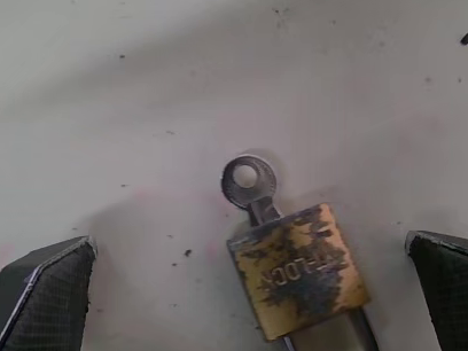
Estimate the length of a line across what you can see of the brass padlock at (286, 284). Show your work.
True size ≈ 2.3 cm
Edge pixels: (250, 300), (351, 257)
Size in the image = √((351 - 250)² + (300 - 257)²) = 110 px
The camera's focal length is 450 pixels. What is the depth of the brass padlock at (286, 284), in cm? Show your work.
Distance = focal length · true size / size in the image = 450 · 2.3 / 110 = 9.4 cm
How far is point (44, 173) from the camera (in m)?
0.111
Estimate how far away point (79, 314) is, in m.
0.092
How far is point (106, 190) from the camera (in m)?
0.110
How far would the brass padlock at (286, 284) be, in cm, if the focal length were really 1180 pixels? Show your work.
Distance = focal length · true size / size in the image = 1180 · 2.3 / 110 = 24.7 cm
